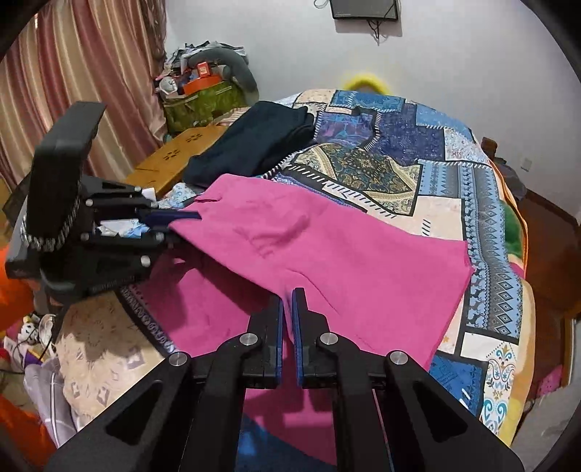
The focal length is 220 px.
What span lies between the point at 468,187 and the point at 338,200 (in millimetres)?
274

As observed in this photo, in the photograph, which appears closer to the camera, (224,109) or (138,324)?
(138,324)

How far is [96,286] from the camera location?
101 mm

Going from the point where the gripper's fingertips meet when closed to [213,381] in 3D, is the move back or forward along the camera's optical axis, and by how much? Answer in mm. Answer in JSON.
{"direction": "back", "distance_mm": 71}

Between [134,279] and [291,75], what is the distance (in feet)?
5.566

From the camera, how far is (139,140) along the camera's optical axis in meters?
1.361

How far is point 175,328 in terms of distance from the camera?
0.148 m

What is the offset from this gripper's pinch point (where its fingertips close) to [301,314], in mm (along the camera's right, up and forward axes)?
(7, 3, -29)

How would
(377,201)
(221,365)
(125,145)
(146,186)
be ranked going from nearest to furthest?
(221,365), (377,201), (146,186), (125,145)

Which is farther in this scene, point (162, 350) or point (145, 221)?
point (145, 221)

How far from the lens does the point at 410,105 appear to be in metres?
0.551

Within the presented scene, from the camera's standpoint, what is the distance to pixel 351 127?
586 mm

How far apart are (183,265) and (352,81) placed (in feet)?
5.022

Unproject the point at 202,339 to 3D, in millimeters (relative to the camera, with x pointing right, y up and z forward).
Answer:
(-59, -71, 143)

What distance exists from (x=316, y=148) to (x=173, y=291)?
38.7 centimetres

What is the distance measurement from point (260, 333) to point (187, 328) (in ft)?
0.301

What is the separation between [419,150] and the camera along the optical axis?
450 millimetres

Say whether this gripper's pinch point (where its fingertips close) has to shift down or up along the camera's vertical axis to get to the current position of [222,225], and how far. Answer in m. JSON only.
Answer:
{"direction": "up", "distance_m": 0.050}

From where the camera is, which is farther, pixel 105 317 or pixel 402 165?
pixel 402 165

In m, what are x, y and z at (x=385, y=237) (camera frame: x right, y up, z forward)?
(0.102, 0.004, 0.210)

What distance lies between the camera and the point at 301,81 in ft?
4.299

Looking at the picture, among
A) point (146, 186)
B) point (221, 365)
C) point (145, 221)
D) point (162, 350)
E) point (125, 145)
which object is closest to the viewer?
point (221, 365)

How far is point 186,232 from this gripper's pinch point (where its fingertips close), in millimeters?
100

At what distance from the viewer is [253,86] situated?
144.9cm

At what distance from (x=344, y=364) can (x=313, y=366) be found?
11mm

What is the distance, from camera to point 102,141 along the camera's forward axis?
3.631 feet

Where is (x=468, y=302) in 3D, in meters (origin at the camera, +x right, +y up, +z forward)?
(0.195, -0.065, 0.171)
